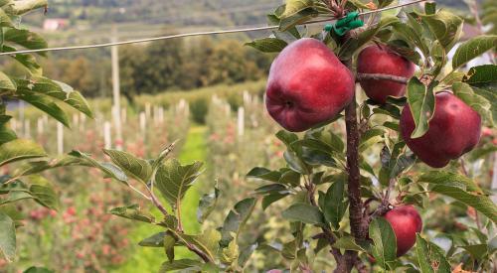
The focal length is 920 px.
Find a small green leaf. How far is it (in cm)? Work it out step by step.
Pixel: (420, 105)
Edge pixels: (416, 77), (422, 135)
Apparent span = √((422 − 416)² + (135 − 77)²) = 58 px
Actual span ≈ 5.3 cm
Depth = focal length × actual span ÷ apparent span = 920 × 5.3 ÷ 58 = 84.1 cm
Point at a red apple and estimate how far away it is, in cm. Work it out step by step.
Pixel: (307, 85)
Edge pixels: (281, 125), (330, 50)
Apparent span = √((330 − 281)² + (125 − 50)²) = 90 px
Actual span ≈ 8.5 cm
Depth = focal length × actual span ÷ apparent span = 920 × 8.5 ÷ 90 = 86.9 cm
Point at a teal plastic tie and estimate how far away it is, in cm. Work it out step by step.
Pixel: (346, 24)
Edge pixels: (327, 31), (360, 19)
Apparent span = √((360 − 327)² + (31 − 19)²) = 35 px
Actual span ≈ 3.3 cm
Depth = focal length × actual span ÷ apparent span = 920 × 3.3 ÷ 35 = 86.7 cm
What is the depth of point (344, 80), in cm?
86.9
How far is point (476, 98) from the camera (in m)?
0.85
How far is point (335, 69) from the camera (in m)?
0.87
